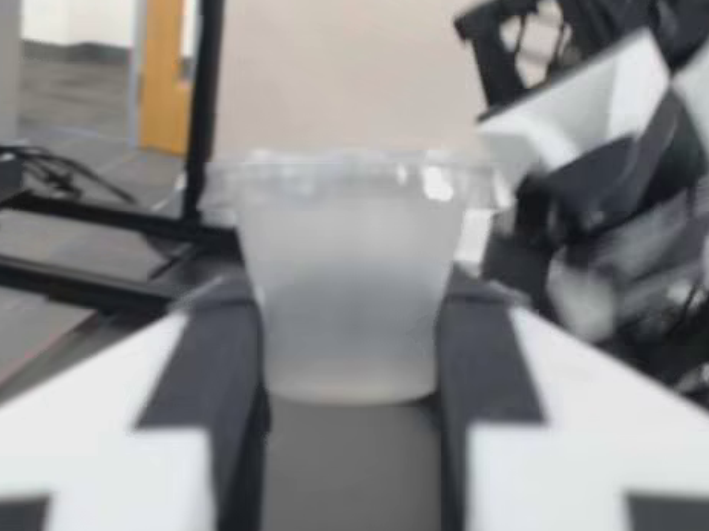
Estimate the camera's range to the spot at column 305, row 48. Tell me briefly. The range from the camera to the spot at column 305, row 48 is 90.9 centimeters.
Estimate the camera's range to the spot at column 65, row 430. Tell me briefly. The range from the camera to the spot at column 65, row 430 is 7.4 centimeters.
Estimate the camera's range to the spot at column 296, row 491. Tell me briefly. The range from the camera to the spot at column 296, row 491 is 49.2 centimeters.
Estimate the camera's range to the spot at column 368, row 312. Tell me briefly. The range from the camera to the spot at column 368, row 312 is 10.4 centimeters.
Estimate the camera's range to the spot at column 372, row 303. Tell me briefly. The range from the camera to the spot at column 372, row 303 is 10.4 centimeters.
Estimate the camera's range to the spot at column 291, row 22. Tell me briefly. The range from the camera to the spot at column 291, row 22 is 90.3 centimeters.
